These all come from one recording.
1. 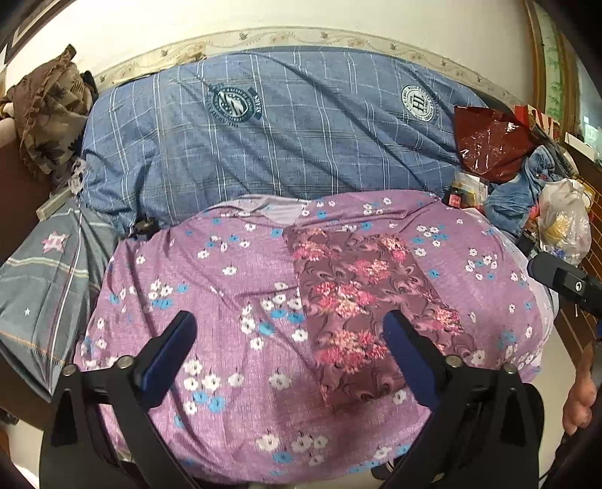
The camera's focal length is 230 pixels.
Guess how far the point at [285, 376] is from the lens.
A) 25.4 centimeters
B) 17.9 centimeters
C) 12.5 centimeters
A

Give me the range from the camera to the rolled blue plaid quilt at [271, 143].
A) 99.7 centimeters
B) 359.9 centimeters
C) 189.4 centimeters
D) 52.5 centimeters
D

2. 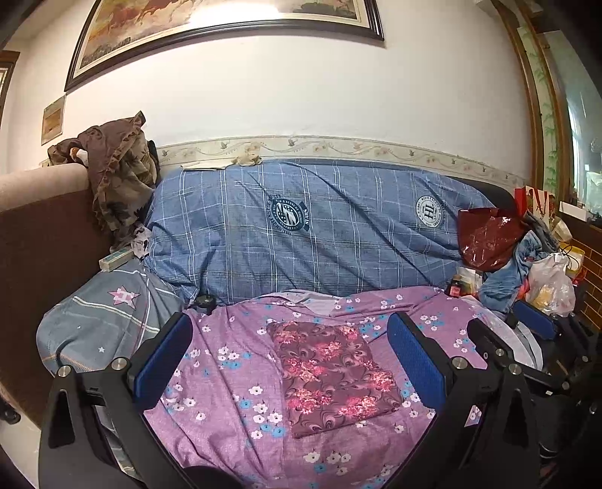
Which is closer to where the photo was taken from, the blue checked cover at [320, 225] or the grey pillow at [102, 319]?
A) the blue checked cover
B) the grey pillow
B

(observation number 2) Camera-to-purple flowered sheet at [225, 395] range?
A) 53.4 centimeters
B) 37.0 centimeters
B

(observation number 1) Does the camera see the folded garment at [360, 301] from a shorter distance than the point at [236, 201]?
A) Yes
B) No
A

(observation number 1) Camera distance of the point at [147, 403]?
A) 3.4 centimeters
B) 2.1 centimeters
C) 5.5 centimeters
C

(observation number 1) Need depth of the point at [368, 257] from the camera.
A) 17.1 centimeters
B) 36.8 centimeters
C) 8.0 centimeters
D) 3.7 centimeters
B

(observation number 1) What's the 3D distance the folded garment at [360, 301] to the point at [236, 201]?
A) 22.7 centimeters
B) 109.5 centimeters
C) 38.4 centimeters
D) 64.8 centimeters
C

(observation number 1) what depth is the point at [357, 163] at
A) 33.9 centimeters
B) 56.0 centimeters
B

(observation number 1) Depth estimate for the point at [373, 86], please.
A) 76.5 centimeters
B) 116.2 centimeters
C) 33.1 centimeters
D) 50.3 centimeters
D

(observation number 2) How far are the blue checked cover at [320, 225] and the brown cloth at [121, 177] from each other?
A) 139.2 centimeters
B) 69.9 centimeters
B

